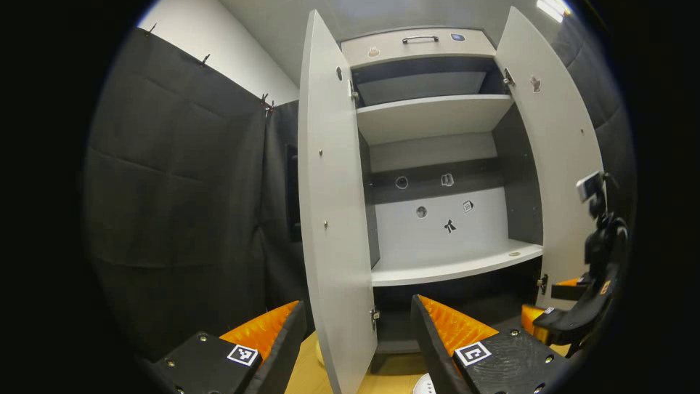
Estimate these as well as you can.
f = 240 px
what is distance of the spot at pixel (271,275) to the camera
Use cm. Number only.
120.5
what is distance of the spot at pixel (283,110) to the camera
Use cm. Number only.
132.9
what is distance of the spot at pixel (356,274) to the camera
Use cm. Number only.
38.2
